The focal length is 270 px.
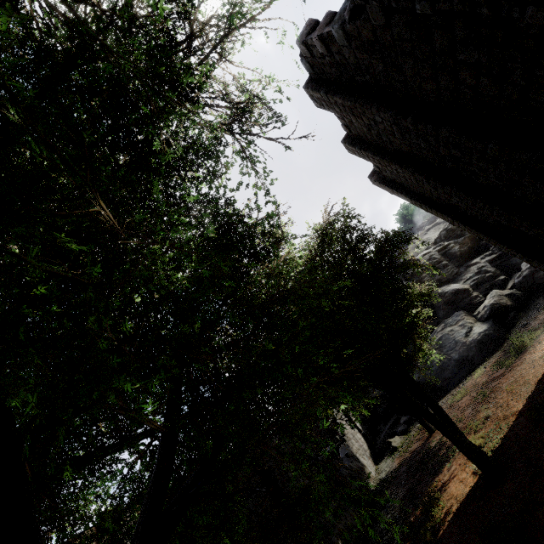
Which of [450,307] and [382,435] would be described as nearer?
[382,435]

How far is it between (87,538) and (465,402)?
1819 centimetres

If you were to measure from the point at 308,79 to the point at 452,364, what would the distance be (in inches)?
835

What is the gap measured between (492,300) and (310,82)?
65.9 feet

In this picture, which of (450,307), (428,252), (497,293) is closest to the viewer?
(497,293)

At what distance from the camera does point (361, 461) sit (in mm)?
18422

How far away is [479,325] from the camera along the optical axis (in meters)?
20.3

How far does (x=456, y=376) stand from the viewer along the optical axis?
65.6 feet

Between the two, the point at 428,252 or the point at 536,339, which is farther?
the point at 428,252

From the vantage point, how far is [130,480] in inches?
160

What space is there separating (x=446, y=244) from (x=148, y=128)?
32165 millimetres

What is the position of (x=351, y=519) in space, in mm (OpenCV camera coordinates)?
(3602, 11230, 12328)

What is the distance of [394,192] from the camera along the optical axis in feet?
57.5

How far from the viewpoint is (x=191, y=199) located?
282cm

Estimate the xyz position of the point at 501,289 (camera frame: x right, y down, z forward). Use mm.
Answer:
(19072, 1445, 22562)

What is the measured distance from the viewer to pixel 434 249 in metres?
29.0

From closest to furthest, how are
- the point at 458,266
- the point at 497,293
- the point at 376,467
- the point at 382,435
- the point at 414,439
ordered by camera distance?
the point at 414,439
the point at 376,467
the point at 497,293
the point at 382,435
the point at 458,266

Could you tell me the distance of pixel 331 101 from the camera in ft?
33.7

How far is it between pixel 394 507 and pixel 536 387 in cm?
785

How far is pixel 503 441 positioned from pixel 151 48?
14.1m

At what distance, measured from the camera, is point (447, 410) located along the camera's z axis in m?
16.8

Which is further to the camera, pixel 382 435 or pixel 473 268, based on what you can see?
pixel 473 268

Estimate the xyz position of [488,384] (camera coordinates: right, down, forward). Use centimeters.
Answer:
(1166, 607, 1466)
